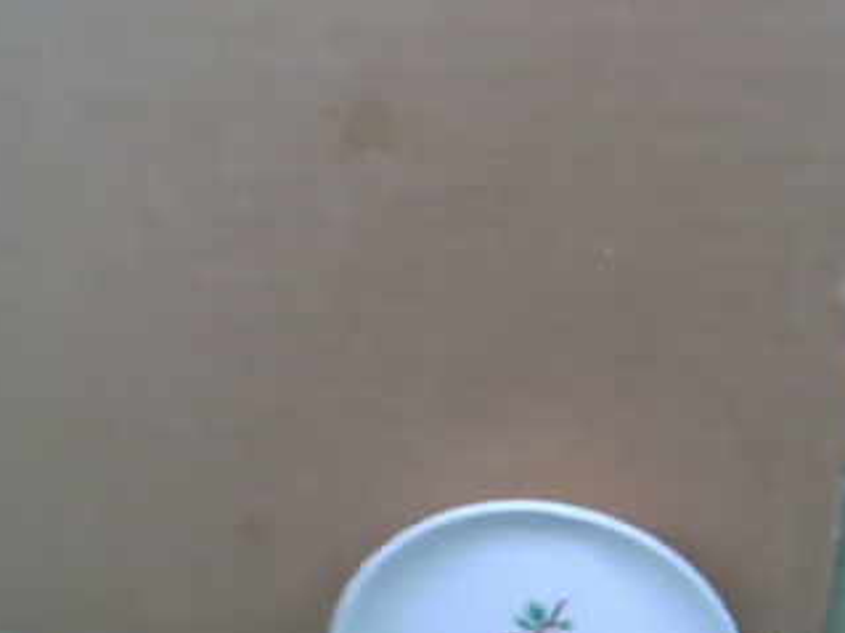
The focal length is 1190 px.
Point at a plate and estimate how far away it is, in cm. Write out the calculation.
Pixel: (525, 602)
Edges: (335, 619), (735, 628)
Span in pixels = sqrt((735 - 335)^2 + (628 - 619)^2) = 400 px
Actual span: about 9.6 cm
Depth = focal length * actual span / span in pixels = 1190 * 9.6 / 400 = 28.6 cm
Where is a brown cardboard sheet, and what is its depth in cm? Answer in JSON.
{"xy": [260, 239], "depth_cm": 26.2}
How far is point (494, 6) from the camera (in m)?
0.231
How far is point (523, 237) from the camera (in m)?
0.255
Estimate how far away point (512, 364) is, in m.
0.271
